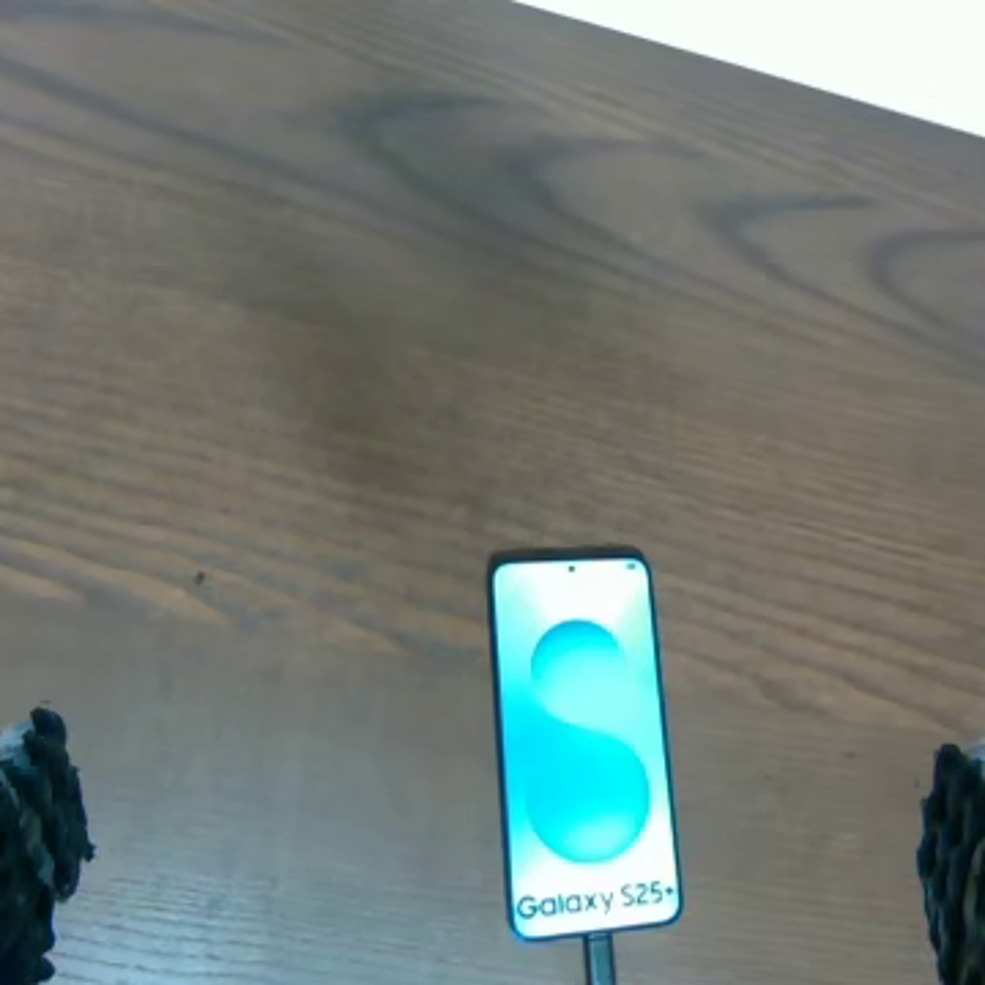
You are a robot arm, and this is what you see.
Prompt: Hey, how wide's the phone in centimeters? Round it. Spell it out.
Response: Eight centimetres.

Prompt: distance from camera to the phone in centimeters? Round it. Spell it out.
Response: Thirty-eight centimetres.

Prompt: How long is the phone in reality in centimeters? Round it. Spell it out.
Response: Sixteen centimetres.

